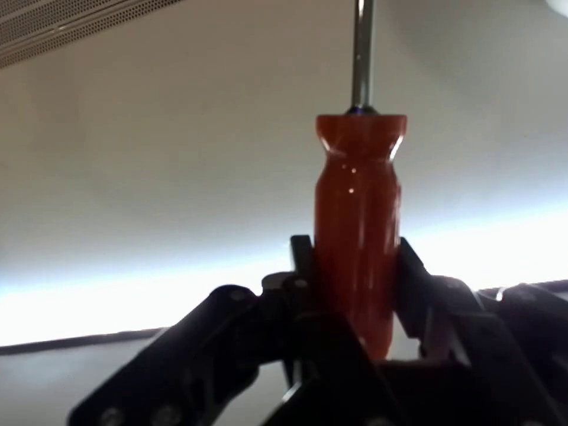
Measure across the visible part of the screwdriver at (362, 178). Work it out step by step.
True size ≈ 2.5 cm
Opposite edges: (320, 176), (397, 181)
Size in the image = √((397 - 320)² + (181 - 176)²) = 77 px
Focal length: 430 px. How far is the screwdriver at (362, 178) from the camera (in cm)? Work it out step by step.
Depth = focal length · true size / size in the image = 430 · 2.5 / 77 = 14.0 cm
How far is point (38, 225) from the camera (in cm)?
58.0
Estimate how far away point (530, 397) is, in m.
0.075
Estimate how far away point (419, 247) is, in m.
0.499
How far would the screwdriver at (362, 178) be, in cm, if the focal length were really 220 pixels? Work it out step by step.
Depth = focal length · true size / size in the image = 220 · 2.5 / 77 = 7.1 cm
